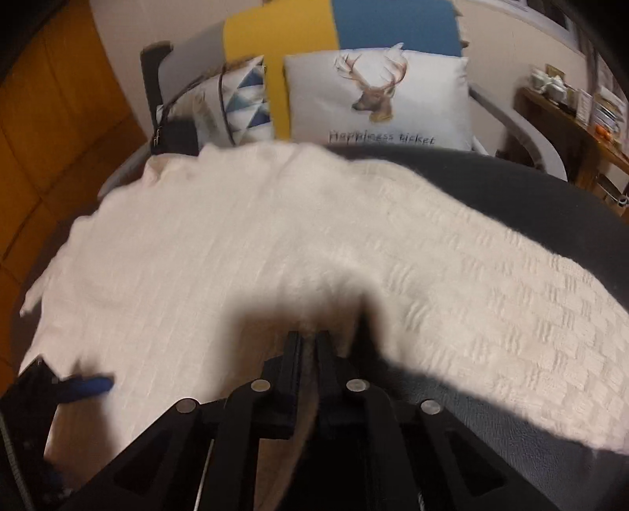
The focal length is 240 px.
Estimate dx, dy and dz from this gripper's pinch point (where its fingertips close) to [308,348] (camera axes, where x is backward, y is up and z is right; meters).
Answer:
(0.009, -0.002, -0.003)

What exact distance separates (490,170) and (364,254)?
204mm

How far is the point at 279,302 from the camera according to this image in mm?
140

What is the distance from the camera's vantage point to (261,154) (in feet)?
0.794

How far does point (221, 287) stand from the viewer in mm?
156

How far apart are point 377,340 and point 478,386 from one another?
0.063m

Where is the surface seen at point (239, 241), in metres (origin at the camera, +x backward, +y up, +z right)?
(-0.178, 0.025, -0.054)

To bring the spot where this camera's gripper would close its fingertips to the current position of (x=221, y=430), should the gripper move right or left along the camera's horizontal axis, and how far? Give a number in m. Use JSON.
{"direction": "left", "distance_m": 0.026}

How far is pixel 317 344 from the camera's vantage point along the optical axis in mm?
108

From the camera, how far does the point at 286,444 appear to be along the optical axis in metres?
0.095

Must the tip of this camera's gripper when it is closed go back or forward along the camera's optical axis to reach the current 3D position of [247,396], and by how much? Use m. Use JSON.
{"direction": "back", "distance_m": 0.059}

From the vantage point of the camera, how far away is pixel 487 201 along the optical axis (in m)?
0.171

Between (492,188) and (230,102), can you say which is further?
(230,102)

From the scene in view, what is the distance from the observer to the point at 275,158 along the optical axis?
0.769 feet

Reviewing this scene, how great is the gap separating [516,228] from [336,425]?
0.205 meters

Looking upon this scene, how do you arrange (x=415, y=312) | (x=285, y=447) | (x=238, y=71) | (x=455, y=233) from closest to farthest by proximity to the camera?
(x=285, y=447)
(x=415, y=312)
(x=455, y=233)
(x=238, y=71)

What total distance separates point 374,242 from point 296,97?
1.977 feet

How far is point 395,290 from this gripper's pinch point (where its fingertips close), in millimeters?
54

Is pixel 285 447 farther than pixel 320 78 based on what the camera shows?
No

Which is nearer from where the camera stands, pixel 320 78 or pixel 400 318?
pixel 400 318

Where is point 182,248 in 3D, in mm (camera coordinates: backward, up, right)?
(-195, 23, -115)

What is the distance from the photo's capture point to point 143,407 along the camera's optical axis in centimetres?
11.7

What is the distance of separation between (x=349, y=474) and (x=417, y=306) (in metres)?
0.095

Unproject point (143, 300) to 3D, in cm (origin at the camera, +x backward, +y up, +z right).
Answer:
(-17.2, -2.2, -14.5)

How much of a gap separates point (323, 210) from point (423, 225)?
75 mm

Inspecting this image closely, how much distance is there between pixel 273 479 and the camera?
8.5 centimetres

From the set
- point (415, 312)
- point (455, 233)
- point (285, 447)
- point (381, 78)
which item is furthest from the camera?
point (381, 78)
